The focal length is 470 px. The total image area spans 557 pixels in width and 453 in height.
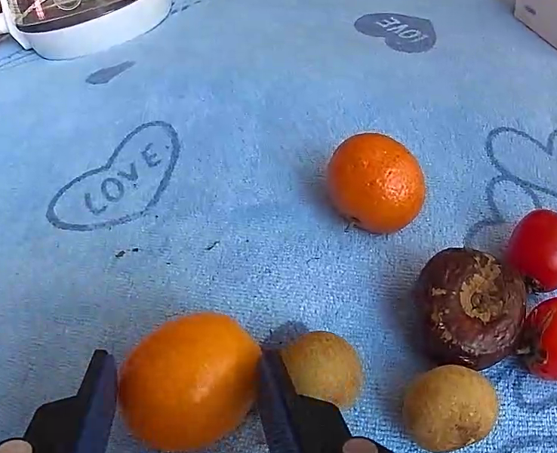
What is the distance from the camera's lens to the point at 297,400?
96 mm

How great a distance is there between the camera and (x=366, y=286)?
0.168 metres

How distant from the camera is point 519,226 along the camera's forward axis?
15.9 centimetres

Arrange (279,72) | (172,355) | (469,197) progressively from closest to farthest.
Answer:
(172,355) < (469,197) < (279,72)

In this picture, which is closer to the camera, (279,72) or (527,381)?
(527,381)

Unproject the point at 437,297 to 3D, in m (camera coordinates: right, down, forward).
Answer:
(0.050, 0.021, 0.138)

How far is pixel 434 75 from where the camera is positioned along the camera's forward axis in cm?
26.8

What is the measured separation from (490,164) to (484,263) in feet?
0.271

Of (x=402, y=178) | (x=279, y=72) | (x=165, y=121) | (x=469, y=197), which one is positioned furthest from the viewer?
(x=279, y=72)

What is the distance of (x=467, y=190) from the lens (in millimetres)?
197

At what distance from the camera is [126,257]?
0.185 metres

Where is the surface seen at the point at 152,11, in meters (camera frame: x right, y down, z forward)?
(-0.101, -0.188, 0.362)

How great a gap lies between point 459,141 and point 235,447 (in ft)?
0.578

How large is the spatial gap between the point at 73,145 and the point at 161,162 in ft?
0.208

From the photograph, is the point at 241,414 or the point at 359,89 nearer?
the point at 241,414

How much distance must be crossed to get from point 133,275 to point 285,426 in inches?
4.30

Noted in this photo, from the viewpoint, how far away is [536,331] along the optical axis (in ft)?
0.419

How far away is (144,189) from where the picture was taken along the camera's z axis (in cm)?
21.4

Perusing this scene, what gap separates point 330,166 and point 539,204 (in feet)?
0.330

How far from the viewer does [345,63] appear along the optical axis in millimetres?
285

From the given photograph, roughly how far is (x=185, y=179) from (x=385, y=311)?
0.112m

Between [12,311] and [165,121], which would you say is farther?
[165,121]

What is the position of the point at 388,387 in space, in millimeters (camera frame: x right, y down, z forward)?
(37, 50, 139)
